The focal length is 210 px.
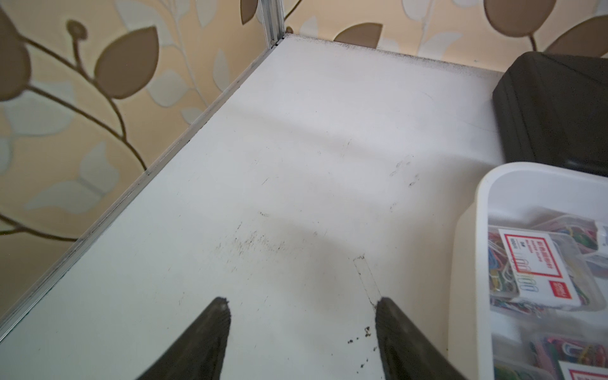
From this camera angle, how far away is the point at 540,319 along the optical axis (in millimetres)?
167

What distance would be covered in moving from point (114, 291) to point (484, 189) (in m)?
0.360

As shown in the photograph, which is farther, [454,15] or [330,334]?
[454,15]

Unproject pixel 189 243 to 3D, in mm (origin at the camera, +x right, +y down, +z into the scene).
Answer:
(-129, 57, 241)

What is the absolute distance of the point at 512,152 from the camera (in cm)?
25.3

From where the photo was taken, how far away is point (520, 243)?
165 millimetres

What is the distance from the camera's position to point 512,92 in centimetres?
27.4

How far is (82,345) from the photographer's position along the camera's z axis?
0.197m

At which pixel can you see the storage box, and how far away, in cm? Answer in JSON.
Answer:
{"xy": [473, 231], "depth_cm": 15.8}

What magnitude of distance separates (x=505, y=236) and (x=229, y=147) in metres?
0.320

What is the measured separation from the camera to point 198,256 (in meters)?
0.232

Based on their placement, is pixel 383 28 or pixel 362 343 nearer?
pixel 362 343

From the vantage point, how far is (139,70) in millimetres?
298

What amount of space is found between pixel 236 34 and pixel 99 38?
0.240 meters

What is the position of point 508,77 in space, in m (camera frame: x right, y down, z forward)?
(0.279, -0.144, 0.288)

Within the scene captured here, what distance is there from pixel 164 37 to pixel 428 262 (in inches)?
17.46

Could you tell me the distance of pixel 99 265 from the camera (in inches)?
9.24

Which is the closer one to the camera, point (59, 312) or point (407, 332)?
point (407, 332)
